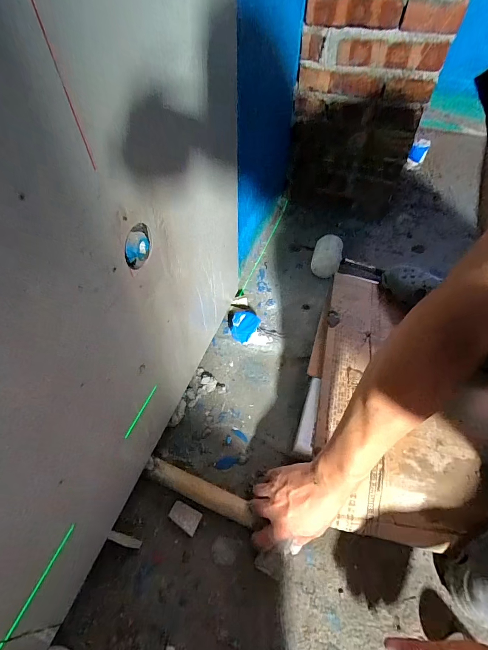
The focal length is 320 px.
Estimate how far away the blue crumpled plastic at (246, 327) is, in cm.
67.0
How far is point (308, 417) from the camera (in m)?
0.53
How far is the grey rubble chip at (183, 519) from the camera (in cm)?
48.1
